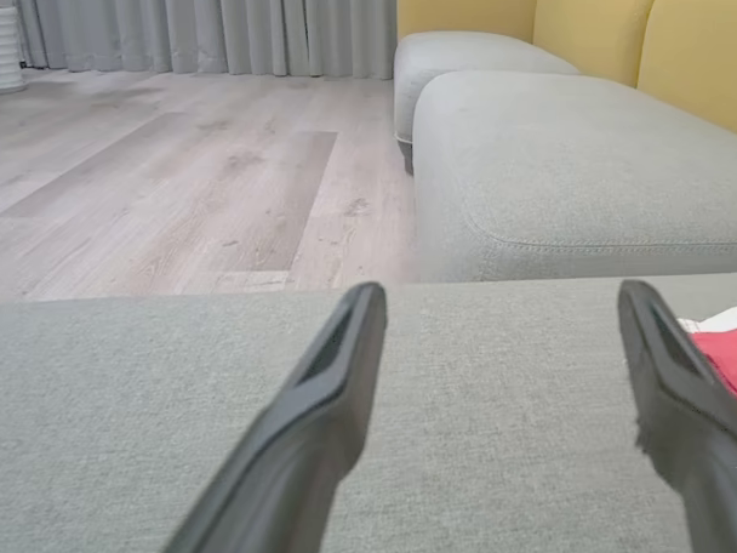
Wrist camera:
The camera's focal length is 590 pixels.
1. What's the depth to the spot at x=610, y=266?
It's roughly 555 mm from the lens.
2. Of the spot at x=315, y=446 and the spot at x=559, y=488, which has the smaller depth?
The spot at x=315, y=446 is closer.
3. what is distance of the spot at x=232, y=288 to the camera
1210 mm from the camera.
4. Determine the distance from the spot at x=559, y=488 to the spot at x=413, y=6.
They're about 2716 mm apart.
